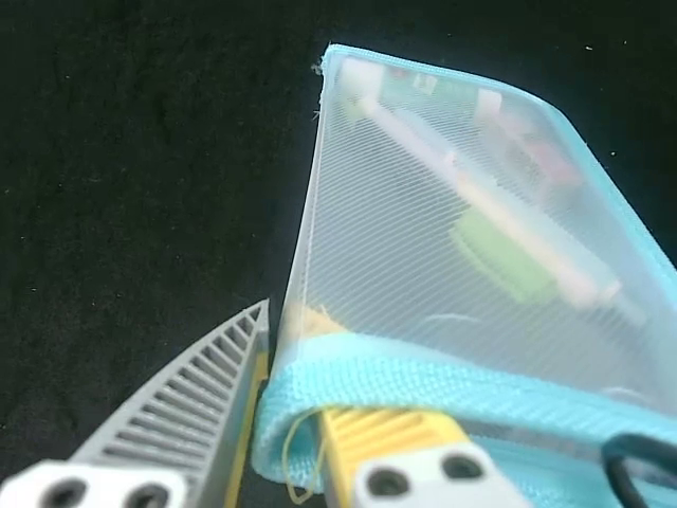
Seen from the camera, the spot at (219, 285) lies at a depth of 10.4 inches.
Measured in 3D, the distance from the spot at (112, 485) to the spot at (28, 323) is 9.3 inches.
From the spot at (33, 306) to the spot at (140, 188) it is 3.4 inches.
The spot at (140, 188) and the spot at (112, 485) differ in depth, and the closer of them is the spot at (112, 485).
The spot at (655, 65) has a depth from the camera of 10.8 inches.
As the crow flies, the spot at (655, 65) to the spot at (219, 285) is 10.9 inches.
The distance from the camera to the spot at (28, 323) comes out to 10.4 inches.
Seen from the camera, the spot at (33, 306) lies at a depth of 10.4 inches.
